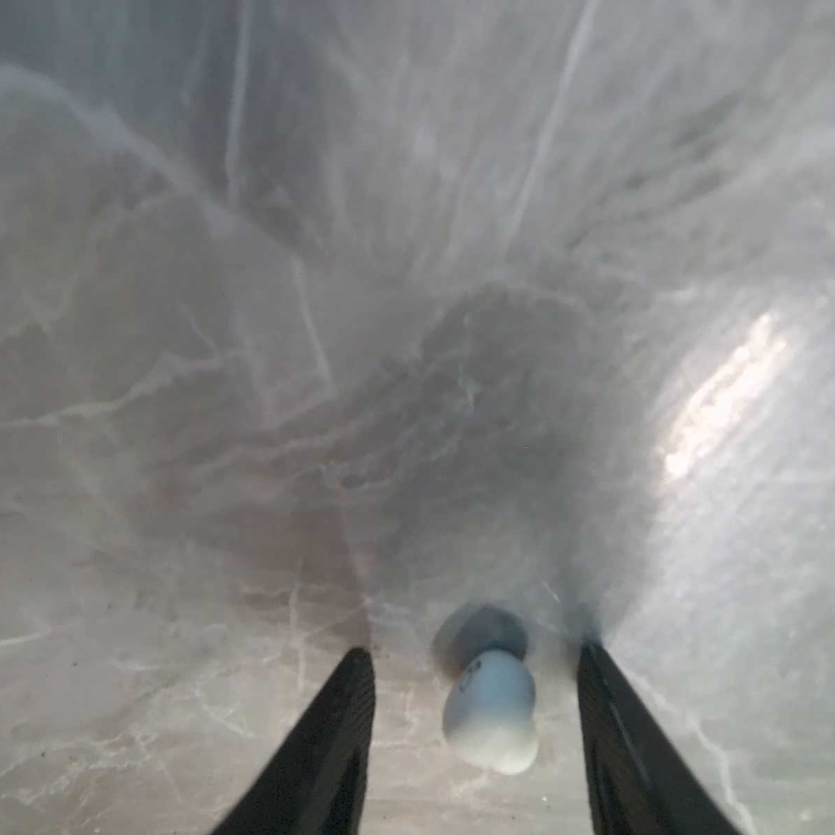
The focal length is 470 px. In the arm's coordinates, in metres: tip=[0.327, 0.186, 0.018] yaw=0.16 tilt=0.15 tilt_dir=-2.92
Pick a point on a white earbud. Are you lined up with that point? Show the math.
White earbud: pixel (489, 711)
Spot straight below the gripper: (470, 670)
Gap right in the picture ≈ 0.005 m
Gap up in the picture ≈ 0.000 m
Picture right, in the arm's axes = (cos(yaw), sin(yaw)) = (cos(0.16), sin(0.16)) = (0.987, 0.159)
Picture up, in the arm's axes = (-sin(yaw), cos(yaw)) = (-0.159, 0.987)
Move = gap right * picture right + gap up * picture up = 0.005 * (0.987, 0.159) + 0.000 * (-0.159, 0.987) = (0.005, 0.001) m
Target = tip + move = (0.327, 0.186) + (0.005, 0.001) = (0.332, 0.187) m
Length of the move = sqrt(0.005^2 + 0.001^2) = 0.005 m
Lined up (within 0.02 m)? 0.005 < 0.02, so yes
